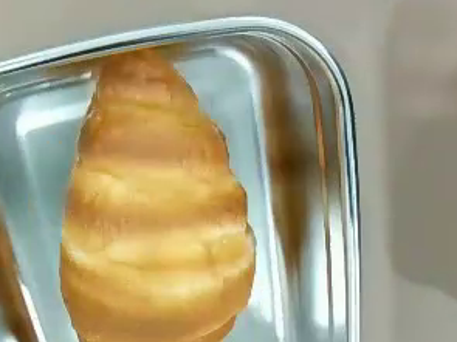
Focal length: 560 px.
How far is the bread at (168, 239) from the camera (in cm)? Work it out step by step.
Real size: about 6.1 cm
Opposite edges: (62, 239), (253, 239)
Size in the image = 253 - 62 = 191 px
Distance from the camera = focal length * real size / size in the image = 560 * 6.1 / 191 = 17.9 cm
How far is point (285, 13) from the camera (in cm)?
18.9
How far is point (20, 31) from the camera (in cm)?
18.4
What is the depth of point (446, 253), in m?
0.236
